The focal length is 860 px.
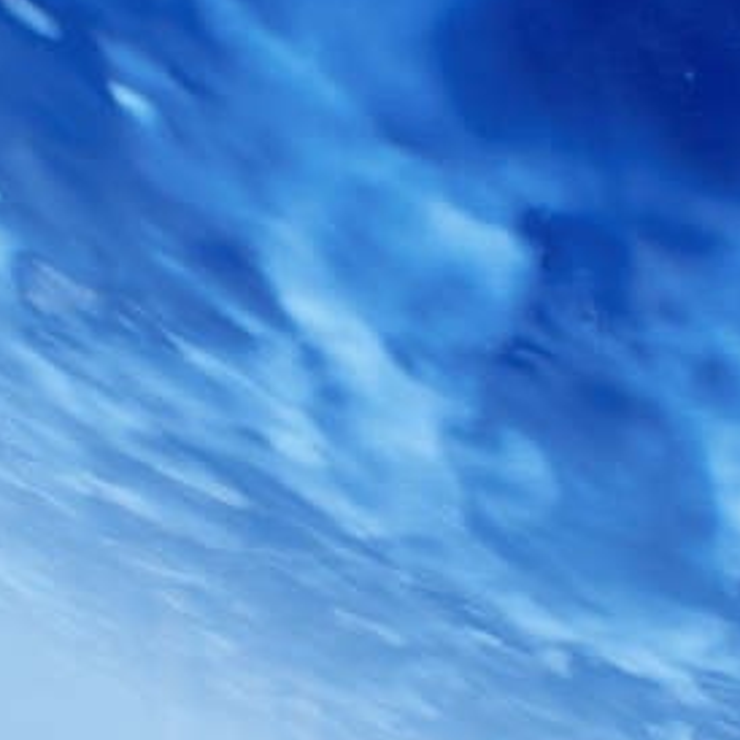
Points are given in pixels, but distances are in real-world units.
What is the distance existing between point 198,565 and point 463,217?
15887mm

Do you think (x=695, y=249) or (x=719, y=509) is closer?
(x=695, y=249)

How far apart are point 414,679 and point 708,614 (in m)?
11.1

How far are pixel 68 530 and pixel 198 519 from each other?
7.67m

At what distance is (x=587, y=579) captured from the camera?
1372 cm

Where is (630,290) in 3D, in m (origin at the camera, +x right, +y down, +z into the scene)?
(2.50, -0.69, 8.70)

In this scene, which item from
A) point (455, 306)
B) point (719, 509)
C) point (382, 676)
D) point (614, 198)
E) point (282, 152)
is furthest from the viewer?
point (382, 676)

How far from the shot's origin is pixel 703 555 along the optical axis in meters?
11.8

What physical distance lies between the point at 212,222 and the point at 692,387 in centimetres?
576

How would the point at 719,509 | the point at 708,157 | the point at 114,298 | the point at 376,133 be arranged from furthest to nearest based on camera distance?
the point at 114,298 → the point at 719,509 → the point at 376,133 → the point at 708,157

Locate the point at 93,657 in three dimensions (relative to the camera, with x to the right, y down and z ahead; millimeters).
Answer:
(-15087, 15749, 44514)

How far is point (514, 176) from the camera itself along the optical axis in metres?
8.25

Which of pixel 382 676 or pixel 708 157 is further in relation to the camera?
pixel 382 676

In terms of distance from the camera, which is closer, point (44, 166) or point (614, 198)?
point (614, 198)

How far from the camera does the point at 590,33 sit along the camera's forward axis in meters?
6.96

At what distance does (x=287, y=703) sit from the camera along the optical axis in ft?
106

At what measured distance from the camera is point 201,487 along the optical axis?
57.7 feet

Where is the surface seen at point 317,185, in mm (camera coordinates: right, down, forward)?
(-568, -1831, 9372)

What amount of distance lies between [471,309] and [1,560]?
29.2 metres

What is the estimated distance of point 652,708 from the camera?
17.0m

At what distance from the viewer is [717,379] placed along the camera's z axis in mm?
9131

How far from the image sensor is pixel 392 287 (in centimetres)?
1013

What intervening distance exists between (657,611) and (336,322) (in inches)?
282
